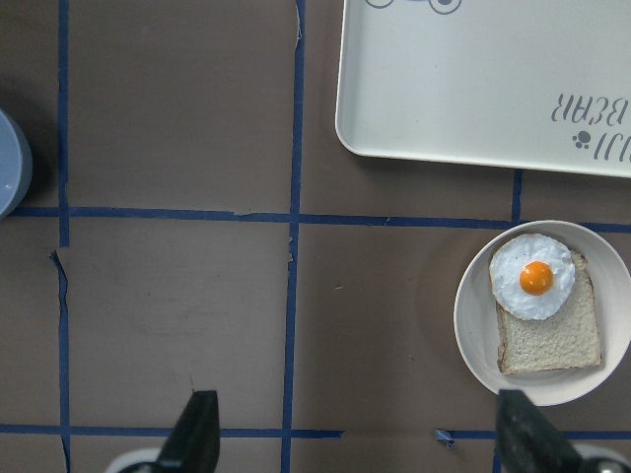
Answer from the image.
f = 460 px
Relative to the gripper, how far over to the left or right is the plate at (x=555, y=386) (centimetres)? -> 24.8 cm to the right
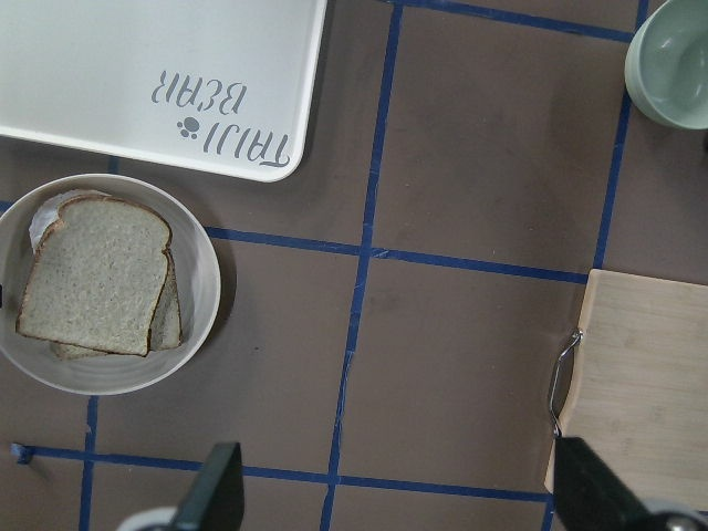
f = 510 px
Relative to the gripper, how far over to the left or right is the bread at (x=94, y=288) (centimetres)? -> 25.1 cm to the left
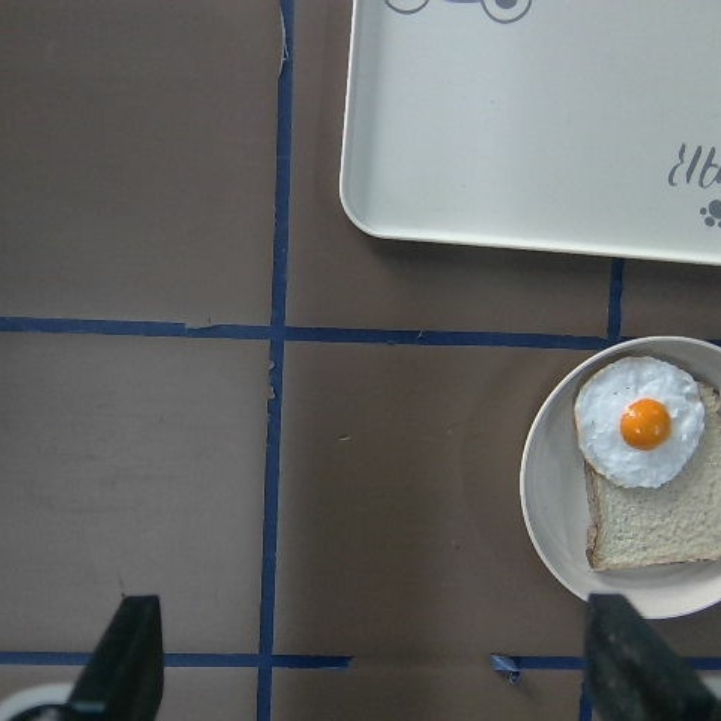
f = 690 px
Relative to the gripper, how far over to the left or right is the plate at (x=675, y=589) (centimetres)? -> 24.8 cm to the right
